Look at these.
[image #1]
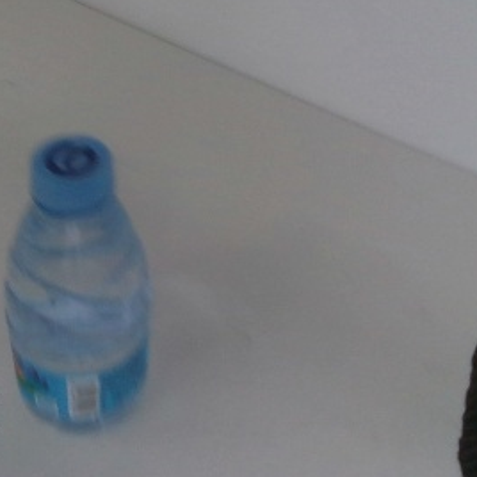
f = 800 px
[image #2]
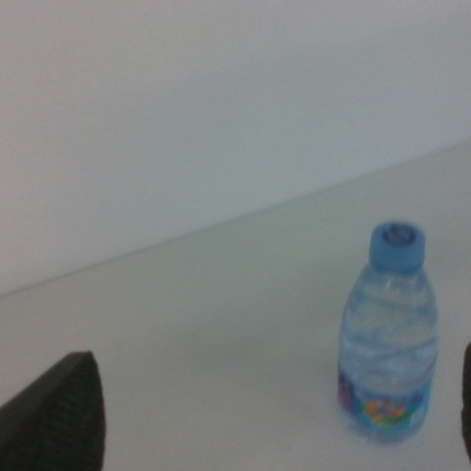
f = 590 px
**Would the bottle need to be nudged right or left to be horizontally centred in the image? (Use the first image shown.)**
right

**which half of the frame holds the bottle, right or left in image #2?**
right

